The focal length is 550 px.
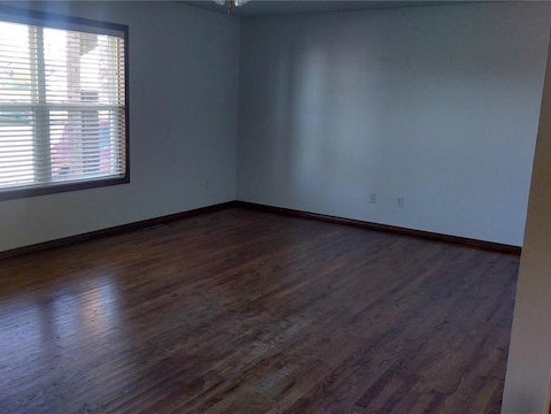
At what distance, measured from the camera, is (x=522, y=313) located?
2.02 m

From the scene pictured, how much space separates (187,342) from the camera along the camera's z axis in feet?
10.3

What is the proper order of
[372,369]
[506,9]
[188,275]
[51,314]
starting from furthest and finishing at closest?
[506,9]
[188,275]
[51,314]
[372,369]

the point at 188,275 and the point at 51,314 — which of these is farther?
the point at 188,275

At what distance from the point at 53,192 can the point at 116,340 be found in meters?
2.26

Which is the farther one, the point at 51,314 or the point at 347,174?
the point at 347,174

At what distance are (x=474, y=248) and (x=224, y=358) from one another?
134 inches

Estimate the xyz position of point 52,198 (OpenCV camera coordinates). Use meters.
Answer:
(-2.02, -0.08, 4.89)

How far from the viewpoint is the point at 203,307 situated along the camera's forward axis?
12.1ft

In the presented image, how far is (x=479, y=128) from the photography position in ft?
17.9

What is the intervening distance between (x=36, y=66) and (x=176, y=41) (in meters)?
1.74

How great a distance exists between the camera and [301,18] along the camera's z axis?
6314 mm

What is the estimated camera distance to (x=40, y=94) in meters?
4.68

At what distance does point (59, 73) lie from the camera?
4.84 metres

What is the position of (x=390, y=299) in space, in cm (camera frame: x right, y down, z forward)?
(83, 66, 398)

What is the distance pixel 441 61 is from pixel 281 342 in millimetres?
3624

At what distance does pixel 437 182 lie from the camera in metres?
5.78

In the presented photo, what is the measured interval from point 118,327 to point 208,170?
361 cm

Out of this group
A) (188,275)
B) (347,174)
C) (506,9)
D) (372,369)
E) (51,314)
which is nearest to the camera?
(372,369)

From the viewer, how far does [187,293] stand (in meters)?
3.93

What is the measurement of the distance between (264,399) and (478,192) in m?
3.78

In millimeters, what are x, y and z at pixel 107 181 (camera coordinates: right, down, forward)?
(-1674, -257, 5390)

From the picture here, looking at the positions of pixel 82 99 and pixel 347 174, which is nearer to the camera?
pixel 82 99
